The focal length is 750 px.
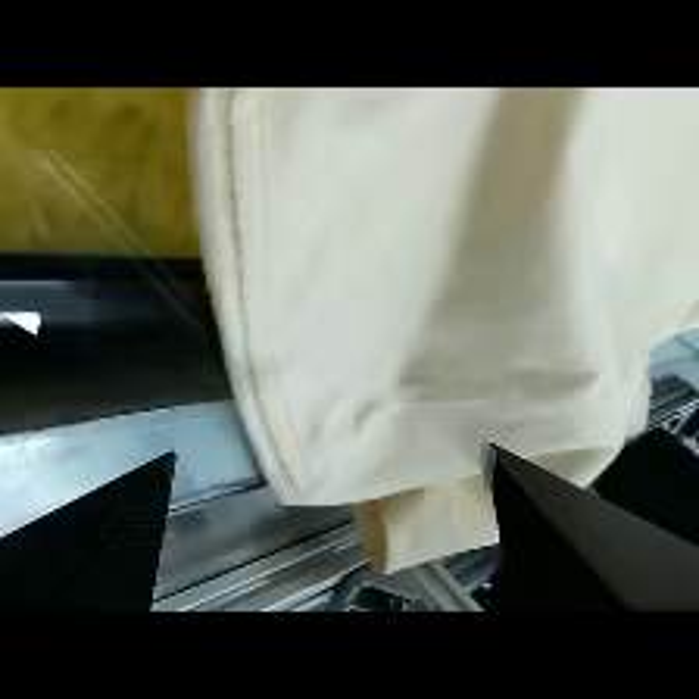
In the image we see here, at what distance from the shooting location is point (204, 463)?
0.21 meters

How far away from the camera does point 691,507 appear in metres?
0.56

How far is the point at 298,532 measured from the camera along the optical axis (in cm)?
29.2

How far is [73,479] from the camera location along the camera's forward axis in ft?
0.57

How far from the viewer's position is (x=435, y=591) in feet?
1.03

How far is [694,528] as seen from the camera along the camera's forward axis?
560 millimetres

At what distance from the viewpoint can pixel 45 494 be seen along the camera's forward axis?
17.1 cm

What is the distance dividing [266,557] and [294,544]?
16 millimetres

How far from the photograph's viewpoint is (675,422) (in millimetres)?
687

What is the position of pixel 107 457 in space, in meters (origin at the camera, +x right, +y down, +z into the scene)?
(-0.051, 0.023, 0.176)

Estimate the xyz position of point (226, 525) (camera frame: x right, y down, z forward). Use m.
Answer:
(-0.032, 0.054, 0.245)

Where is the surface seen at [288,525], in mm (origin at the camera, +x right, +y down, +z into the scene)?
(-14, 62, 282)

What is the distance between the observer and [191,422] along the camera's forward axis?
0.624 feet
